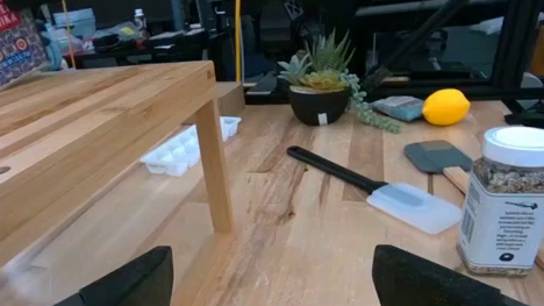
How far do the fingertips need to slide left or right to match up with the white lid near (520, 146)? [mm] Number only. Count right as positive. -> 176
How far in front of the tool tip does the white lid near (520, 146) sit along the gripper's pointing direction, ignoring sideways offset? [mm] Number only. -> 142
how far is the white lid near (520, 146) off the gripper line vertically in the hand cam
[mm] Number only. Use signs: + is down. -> -7
